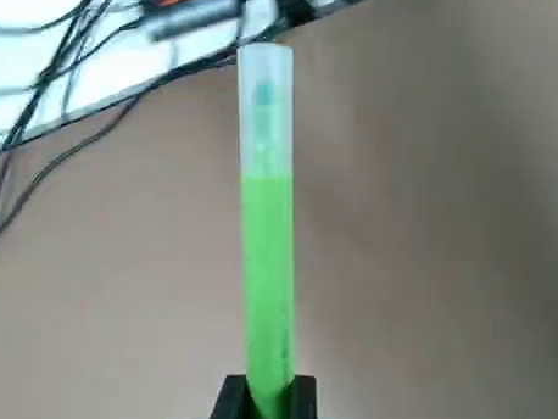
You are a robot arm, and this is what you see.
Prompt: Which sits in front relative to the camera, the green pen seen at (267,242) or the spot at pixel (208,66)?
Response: green pen seen at (267,242)

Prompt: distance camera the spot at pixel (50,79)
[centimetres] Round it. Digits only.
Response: 51

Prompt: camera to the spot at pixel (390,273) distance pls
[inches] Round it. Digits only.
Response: 18

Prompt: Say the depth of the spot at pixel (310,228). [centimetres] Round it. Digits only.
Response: 47

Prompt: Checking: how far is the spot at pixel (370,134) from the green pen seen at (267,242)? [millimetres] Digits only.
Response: 366

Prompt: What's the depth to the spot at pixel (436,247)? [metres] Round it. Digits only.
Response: 0.45

